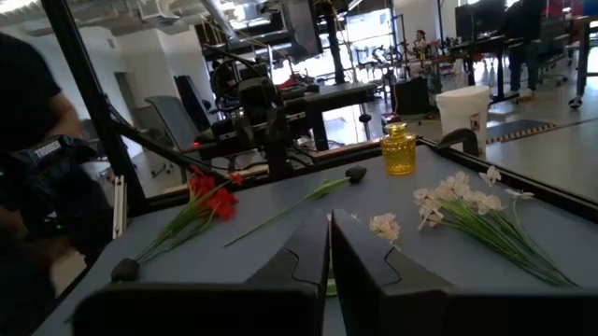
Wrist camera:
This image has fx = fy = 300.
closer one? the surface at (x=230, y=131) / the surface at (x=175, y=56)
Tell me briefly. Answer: The surface at (x=230, y=131), by the look of it.
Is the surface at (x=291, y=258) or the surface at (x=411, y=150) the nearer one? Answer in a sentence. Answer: That would be the surface at (x=291, y=258).
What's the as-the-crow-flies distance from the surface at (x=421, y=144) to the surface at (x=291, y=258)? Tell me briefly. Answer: Roughly 78.2 cm in a straight line.
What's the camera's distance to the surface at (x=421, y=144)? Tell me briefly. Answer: Looks like 78.1 cm.
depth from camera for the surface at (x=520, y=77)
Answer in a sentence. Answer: The depth is 428.3 cm.
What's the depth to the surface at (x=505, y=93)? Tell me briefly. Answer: Somewhere near 432.8 cm.
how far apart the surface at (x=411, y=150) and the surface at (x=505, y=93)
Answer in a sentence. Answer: I get 470.1 cm.
